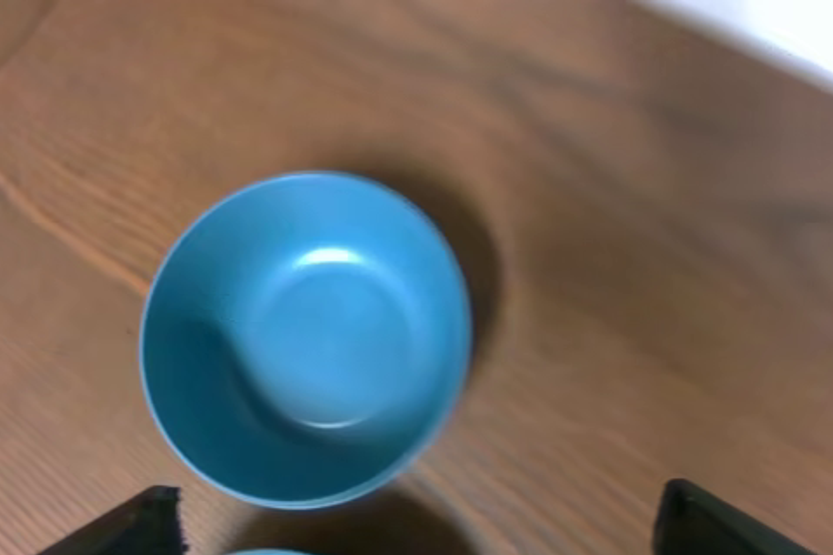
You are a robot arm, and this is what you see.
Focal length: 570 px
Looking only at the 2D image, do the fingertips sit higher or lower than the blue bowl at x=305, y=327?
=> Lower
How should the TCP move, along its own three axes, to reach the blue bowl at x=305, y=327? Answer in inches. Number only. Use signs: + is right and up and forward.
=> -2.5, -3.4, 9.2
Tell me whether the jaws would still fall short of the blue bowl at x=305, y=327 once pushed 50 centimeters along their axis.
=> No
